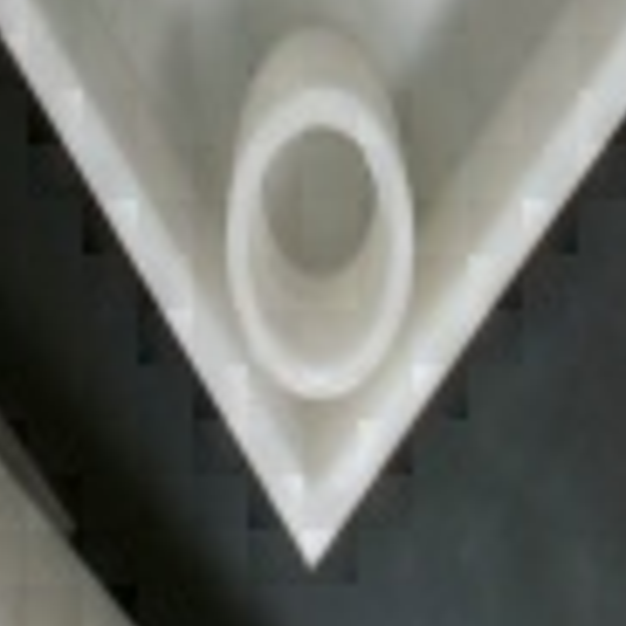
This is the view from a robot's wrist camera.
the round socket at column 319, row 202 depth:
21.4 cm
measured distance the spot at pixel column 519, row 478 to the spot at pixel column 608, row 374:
2.2 cm
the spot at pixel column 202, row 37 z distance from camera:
20.6 cm
